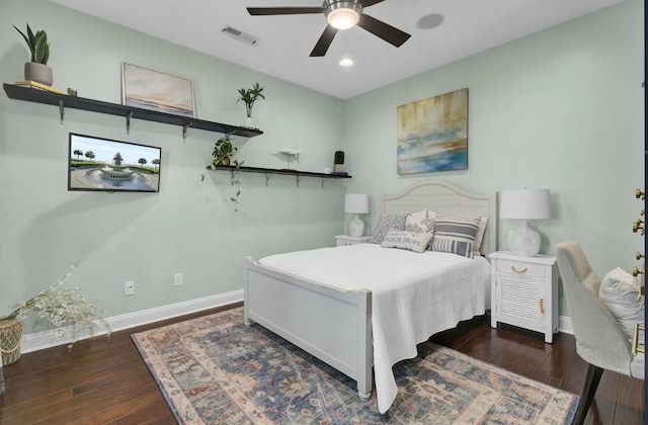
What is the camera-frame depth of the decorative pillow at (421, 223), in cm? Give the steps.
Edge pixels: (405, 223), (434, 226)
Actual span across the view ≈ 33.1 cm
Span in the image = √((434 - 405)² + (226 - 223)²) = 29 px
Focal length ≈ 300 px
Distance = focal length · actual span / span in the image = 300 · 33.1 / 29 = 342.4 cm
